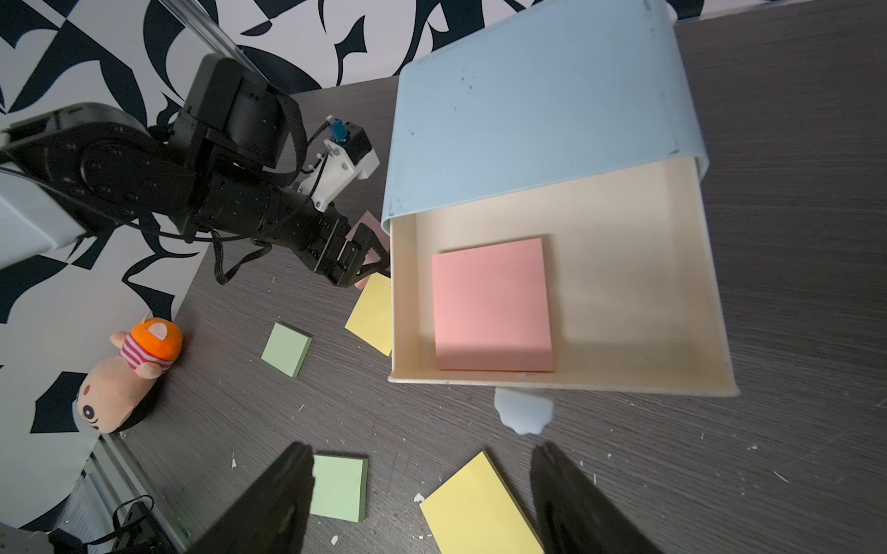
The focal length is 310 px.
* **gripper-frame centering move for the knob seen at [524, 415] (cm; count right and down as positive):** [+4.9, +4.3]
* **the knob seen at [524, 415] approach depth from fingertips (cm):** 5.3
